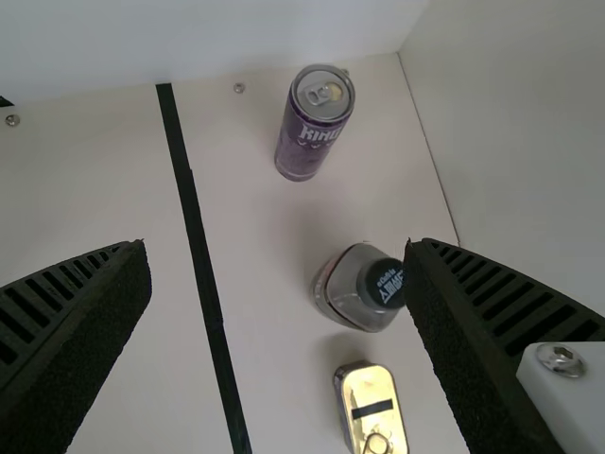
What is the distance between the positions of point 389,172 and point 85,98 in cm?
37.5

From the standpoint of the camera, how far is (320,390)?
1.323 feet

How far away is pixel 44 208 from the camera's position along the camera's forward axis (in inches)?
15.65

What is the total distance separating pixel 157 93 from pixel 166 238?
17.9 cm

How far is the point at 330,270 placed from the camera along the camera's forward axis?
1.059 ft

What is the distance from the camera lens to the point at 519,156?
0.351 meters

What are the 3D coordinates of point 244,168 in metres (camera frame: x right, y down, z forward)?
(-0.070, -0.068, 0.442)

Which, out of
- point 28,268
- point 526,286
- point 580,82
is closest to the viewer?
point 526,286

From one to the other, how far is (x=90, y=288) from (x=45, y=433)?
0.031 metres

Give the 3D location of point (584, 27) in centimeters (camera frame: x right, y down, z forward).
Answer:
(20.6, -14.5, 26.9)

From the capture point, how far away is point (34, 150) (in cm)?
40.8

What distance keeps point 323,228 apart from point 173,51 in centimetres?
25.7

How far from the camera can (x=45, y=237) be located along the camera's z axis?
1.285 feet

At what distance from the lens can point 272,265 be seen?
1.390 ft

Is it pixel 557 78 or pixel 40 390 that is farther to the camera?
pixel 557 78

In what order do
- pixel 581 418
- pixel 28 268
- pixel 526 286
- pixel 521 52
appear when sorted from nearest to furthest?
1. pixel 581 418
2. pixel 526 286
3. pixel 521 52
4. pixel 28 268

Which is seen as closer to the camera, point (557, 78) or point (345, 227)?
point (557, 78)

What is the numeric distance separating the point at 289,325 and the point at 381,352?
4.32 inches

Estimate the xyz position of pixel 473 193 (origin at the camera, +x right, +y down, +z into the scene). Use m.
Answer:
(0.196, -0.038, 0.427)

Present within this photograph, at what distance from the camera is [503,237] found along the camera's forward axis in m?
0.394

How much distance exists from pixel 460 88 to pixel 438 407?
35.9 cm

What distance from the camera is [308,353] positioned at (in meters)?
0.410

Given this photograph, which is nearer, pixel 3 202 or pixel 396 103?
pixel 3 202
